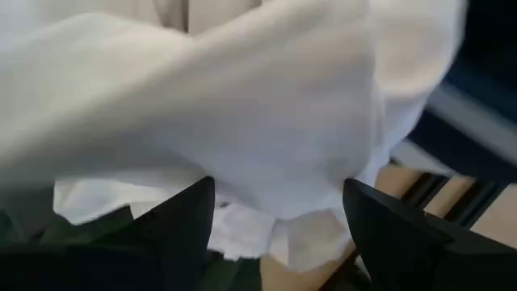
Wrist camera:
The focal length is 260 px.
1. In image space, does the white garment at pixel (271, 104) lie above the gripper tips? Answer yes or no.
Yes
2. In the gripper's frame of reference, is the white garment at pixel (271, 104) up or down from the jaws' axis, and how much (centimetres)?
3.5 cm up
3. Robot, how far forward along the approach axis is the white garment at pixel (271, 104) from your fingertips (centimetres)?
0.5 cm
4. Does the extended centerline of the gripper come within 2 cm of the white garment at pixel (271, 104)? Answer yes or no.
No
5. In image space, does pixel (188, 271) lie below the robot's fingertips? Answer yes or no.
Yes
